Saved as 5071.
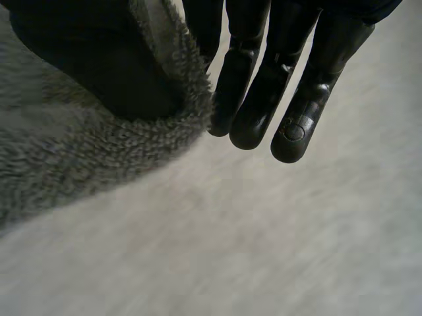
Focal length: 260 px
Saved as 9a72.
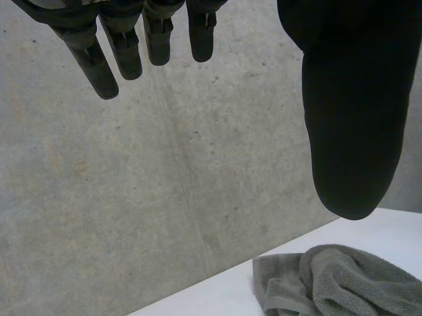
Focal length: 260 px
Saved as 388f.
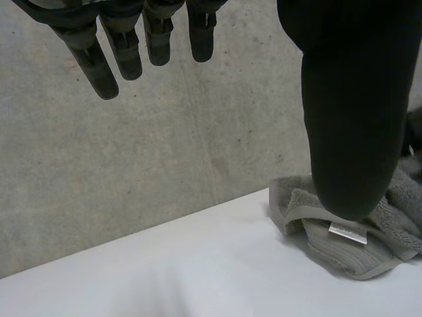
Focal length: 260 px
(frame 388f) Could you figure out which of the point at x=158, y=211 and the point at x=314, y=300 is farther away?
The point at x=158, y=211
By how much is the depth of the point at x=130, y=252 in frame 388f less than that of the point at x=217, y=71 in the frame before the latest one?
255 mm
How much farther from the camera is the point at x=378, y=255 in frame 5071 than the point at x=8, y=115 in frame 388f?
175 mm
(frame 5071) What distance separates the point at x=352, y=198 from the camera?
712 mm
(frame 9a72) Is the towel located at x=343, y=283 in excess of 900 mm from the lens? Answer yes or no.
No
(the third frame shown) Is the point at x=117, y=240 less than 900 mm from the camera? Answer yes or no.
Yes
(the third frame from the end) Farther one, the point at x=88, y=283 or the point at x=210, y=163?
The point at x=210, y=163
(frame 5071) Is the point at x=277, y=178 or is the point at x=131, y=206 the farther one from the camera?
The point at x=277, y=178
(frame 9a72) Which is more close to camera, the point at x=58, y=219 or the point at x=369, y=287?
The point at x=369, y=287
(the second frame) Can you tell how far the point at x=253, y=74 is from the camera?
848 mm
